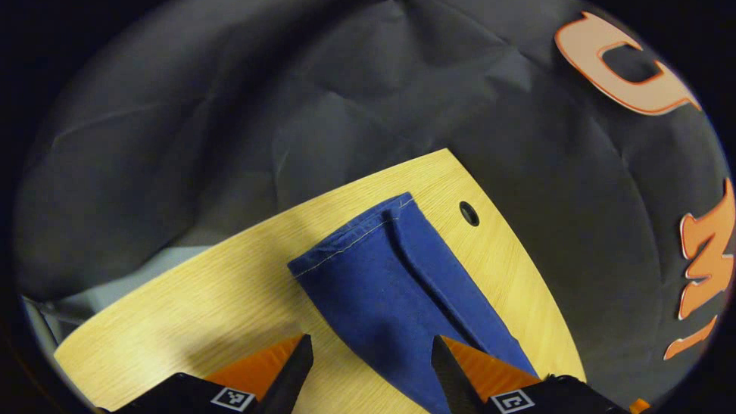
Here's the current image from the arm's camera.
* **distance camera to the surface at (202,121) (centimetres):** 36.6
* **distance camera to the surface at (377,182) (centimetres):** 35.5
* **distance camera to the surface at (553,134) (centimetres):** 37.3
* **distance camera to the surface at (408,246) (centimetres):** 29.7
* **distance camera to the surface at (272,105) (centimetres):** 50.2
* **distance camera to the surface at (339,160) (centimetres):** 65.9
